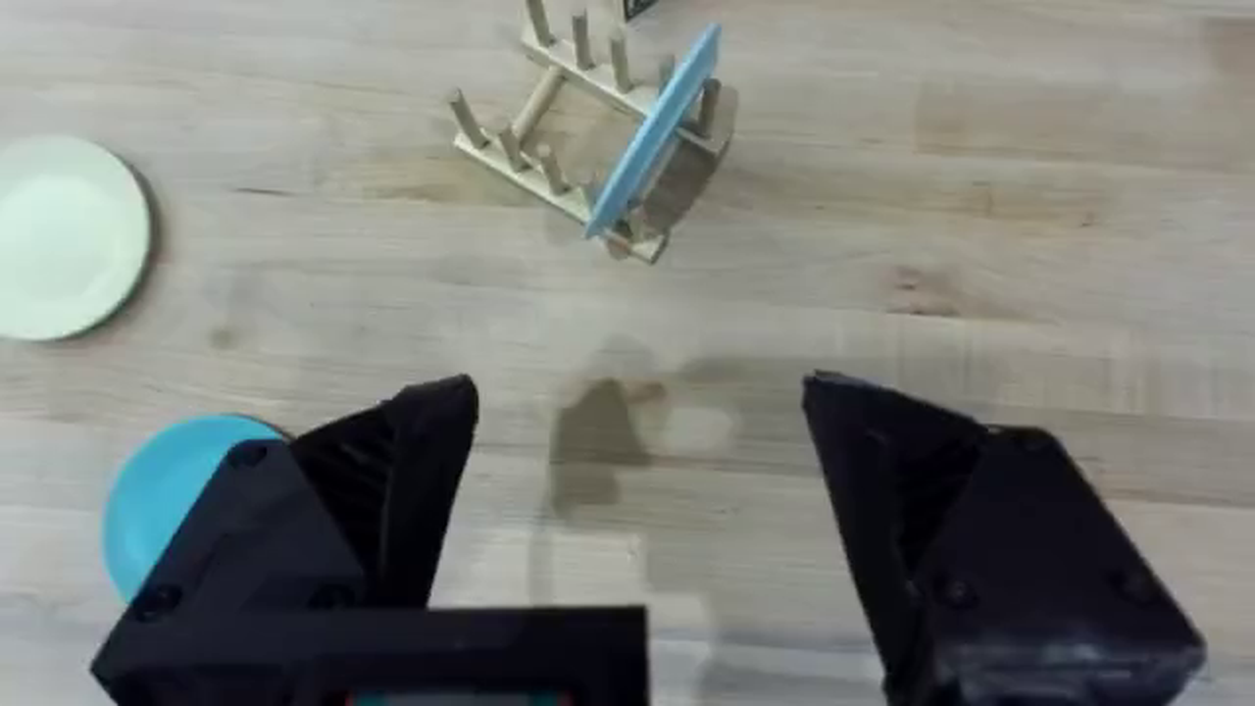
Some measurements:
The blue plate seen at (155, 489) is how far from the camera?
approx. 38.1 centimetres
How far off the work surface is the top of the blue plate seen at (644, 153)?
approx. 12.0 centimetres
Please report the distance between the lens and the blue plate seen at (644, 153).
approx. 29.0 centimetres
